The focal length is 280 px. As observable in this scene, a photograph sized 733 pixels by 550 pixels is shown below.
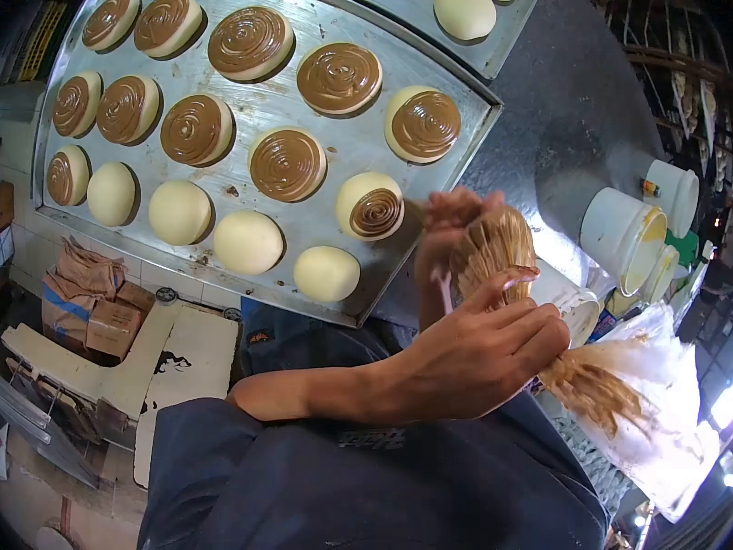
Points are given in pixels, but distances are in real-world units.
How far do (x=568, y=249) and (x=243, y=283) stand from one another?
69.1 cm

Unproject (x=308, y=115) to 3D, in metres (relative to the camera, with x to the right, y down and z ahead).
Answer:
(-0.074, -0.207, 0.316)

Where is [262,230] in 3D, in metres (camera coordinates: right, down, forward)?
(-0.138, -0.060, 0.354)

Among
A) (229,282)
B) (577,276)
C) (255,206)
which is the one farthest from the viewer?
(577,276)

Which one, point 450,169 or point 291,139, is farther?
point 450,169

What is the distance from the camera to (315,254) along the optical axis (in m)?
0.377

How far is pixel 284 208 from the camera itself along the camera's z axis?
0.381 meters

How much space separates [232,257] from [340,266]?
153 millimetres

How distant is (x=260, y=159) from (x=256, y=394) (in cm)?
26.7

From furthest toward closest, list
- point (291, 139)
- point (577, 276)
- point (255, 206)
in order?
1. point (577, 276)
2. point (255, 206)
3. point (291, 139)

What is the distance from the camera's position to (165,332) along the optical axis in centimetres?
92.5

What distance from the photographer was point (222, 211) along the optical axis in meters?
0.356

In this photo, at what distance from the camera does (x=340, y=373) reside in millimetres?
224

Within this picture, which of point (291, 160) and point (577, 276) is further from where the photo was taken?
point (577, 276)

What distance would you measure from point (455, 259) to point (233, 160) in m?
0.306

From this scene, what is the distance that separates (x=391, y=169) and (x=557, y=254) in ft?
1.495

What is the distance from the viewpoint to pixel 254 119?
0.303 metres

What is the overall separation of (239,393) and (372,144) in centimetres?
35.5

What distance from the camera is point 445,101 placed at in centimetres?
29.8

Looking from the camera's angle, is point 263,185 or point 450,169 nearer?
point 263,185

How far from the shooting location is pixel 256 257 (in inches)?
14.39

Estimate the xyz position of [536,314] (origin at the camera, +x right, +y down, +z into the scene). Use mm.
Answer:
(103, 23, 147)

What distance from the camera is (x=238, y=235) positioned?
13.57 inches
